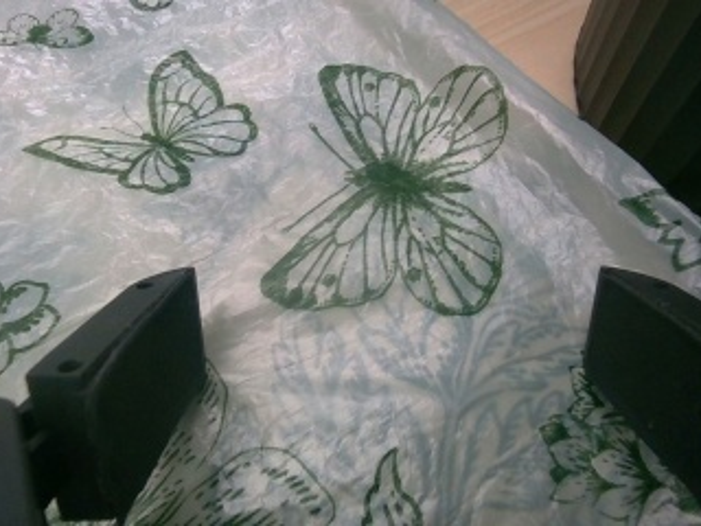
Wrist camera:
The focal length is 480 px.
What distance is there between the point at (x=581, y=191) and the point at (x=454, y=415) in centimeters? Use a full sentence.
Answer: The vector from the point at (x=581, y=191) to the point at (x=454, y=415) has a length of 7.0 cm.
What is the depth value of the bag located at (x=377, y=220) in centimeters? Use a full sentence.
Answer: The distance between the lens and the bag located at (x=377, y=220) is 12.2 cm.
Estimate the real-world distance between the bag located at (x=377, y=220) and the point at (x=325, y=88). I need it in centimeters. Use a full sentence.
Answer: The Euclidean distance from the bag located at (x=377, y=220) to the point at (x=325, y=88) measures 4.9 cm.
